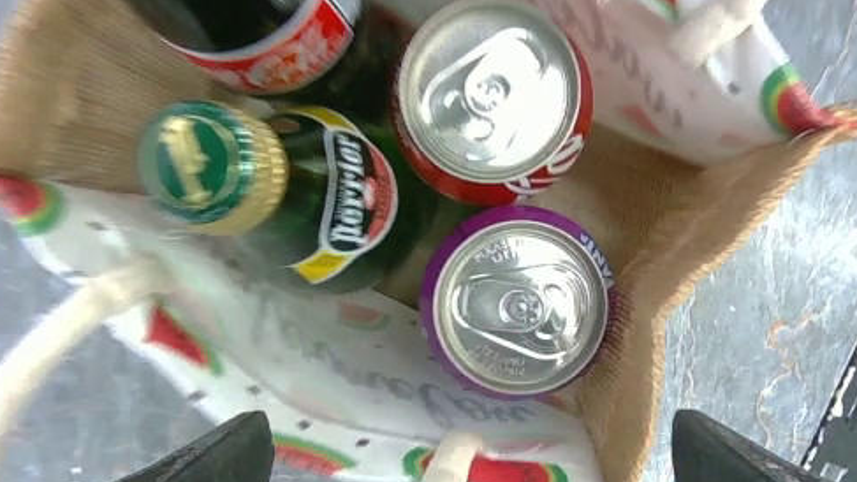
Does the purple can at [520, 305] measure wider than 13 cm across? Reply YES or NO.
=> NO
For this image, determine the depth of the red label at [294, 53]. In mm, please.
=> ~186 mm
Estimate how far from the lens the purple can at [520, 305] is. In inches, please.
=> ~8.3 in
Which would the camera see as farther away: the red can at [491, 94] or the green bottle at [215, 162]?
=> The red can
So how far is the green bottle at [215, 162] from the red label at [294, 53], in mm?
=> ~65 mm
